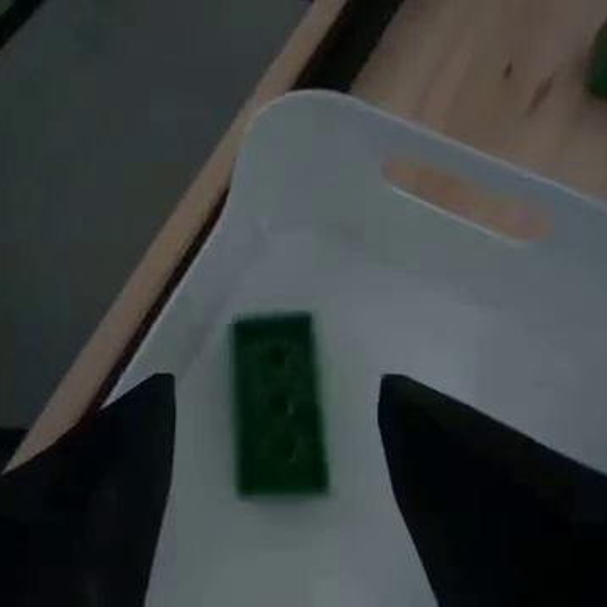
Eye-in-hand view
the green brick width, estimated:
28 mm
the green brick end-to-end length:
61 mm
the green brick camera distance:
186 mm
